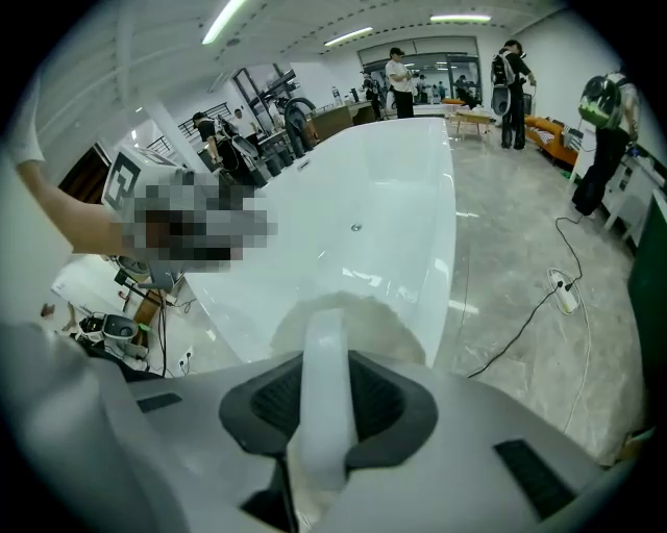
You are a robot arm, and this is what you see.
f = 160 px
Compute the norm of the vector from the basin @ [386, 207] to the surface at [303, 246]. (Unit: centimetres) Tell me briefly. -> Roughly 57.0 cm in a straight line.
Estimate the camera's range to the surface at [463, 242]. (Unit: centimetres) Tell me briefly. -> Approximately 77.6 cm.
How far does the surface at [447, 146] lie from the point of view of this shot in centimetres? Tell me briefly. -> Roughly 32.9 cm.
